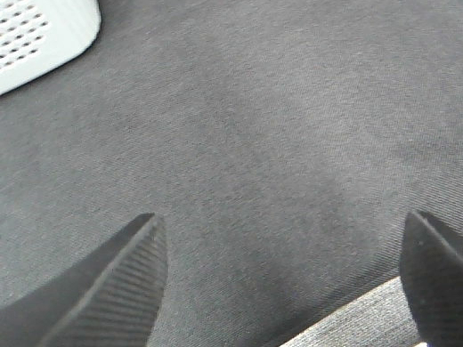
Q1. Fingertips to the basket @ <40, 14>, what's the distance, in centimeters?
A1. 30.9 centimeters

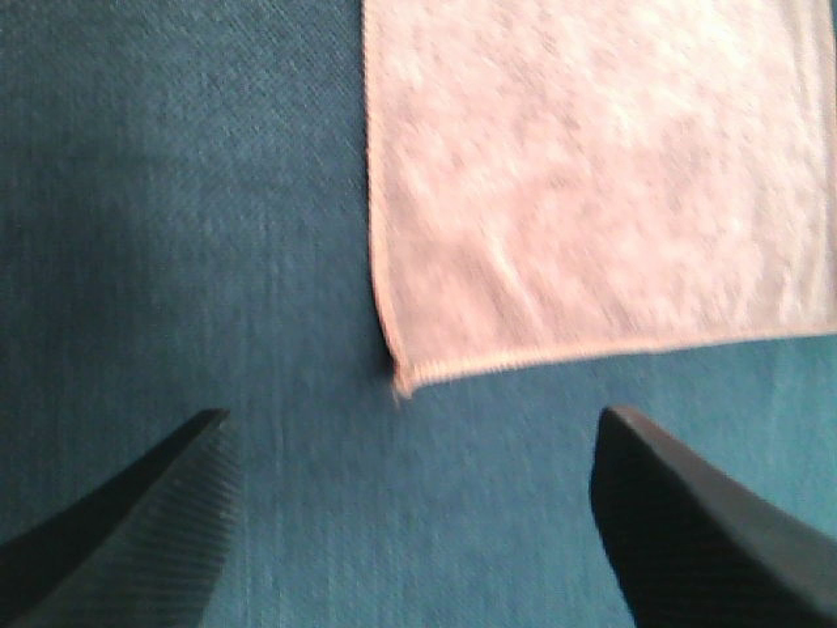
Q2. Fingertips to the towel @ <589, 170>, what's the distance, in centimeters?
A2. 17.5 centimeters

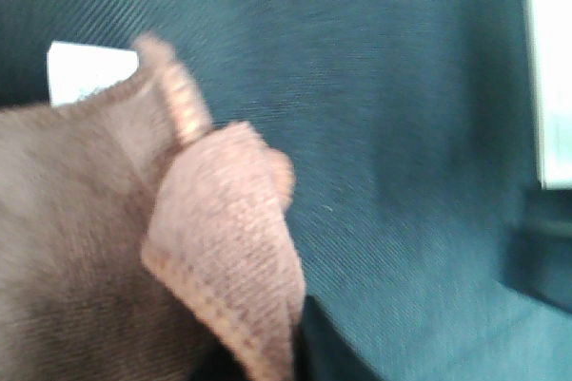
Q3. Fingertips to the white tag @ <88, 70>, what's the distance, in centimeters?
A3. 9.8 centimeters

